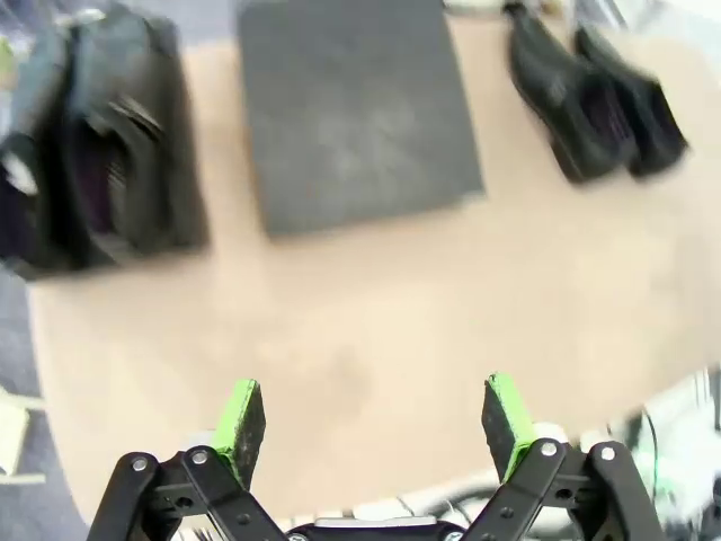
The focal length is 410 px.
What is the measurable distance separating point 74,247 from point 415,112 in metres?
0.349

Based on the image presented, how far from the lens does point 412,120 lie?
0.364 m

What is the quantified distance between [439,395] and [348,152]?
0.855ft

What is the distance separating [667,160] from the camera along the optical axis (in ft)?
1.290

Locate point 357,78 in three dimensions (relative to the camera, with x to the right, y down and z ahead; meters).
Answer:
(-0.002, -0.185, 0.352)

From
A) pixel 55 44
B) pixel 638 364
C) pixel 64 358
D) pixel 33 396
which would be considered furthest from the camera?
pixel 33 396

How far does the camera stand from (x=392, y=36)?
1.146 feet

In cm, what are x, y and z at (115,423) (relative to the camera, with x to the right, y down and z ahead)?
(-27.5, 16.6, 38.0)

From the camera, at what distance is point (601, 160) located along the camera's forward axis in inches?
15.23

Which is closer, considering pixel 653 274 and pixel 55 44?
pixel 55 44

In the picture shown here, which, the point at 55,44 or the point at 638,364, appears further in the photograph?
the point at 638,364

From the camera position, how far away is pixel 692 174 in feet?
1.560

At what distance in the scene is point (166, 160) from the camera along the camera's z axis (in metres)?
0.306

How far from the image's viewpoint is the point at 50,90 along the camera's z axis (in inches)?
10.76

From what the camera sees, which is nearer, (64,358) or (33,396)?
(64,358)

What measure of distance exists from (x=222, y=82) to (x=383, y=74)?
0.692 ft

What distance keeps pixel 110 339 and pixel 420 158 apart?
38.1cm

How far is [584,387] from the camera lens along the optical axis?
1.390ft

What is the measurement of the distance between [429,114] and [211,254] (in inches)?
10.37

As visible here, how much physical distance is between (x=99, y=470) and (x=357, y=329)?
353mm

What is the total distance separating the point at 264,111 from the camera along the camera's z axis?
1.130 feet

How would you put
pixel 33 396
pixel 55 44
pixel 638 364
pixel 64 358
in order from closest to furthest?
pixel 55 44 < pixel 64 358 < pixel 638 364 < pixel 33 396

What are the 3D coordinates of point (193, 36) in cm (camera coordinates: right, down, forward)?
(-69.0, -99.1, 138.9)
